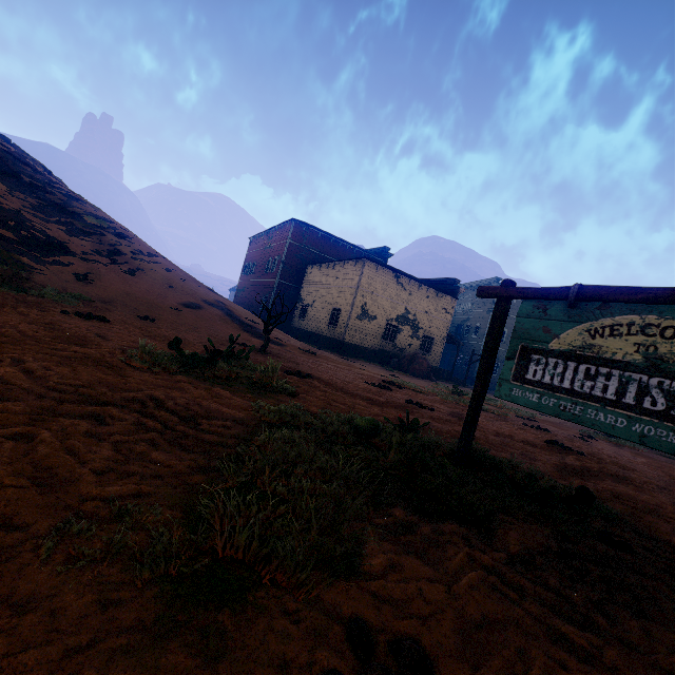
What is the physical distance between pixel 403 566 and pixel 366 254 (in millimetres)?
37389

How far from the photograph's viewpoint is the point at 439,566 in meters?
1.91

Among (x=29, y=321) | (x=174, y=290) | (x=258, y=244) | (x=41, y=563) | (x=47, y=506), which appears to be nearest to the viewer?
(x=41, y=563)

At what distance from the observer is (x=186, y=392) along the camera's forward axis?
12.9 feet

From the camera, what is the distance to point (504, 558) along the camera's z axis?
84.8 inches

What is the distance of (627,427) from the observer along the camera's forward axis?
108 inches

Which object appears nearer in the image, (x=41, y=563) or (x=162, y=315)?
(x=41, y=563)

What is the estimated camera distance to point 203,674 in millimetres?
1003

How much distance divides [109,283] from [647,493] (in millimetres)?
16456

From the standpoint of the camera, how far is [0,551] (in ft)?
4.03

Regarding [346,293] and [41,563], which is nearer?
[41,563]

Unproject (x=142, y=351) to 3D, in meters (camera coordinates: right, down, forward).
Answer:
(-2.62, 0.19, 4.54)

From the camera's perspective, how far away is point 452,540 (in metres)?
2.21

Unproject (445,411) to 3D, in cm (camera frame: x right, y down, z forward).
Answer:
(278, 191, 869)

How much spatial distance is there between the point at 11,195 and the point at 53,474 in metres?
18.9

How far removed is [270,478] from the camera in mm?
2281

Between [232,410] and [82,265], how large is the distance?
13608 millimetres

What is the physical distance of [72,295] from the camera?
31.0ft

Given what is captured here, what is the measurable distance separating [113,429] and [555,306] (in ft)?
13.4

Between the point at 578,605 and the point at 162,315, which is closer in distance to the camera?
the point at 578,605

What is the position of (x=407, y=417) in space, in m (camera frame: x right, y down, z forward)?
(0.84, 0.96, 4.05)

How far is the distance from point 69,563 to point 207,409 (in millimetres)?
2239

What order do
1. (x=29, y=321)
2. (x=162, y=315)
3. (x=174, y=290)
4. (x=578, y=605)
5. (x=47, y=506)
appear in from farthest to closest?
1. (x=174, y=290)
2. (x=162, y=315)
3. (x=29, y=321)
4. (x=578, y=605)
5. (x=47, y=506)
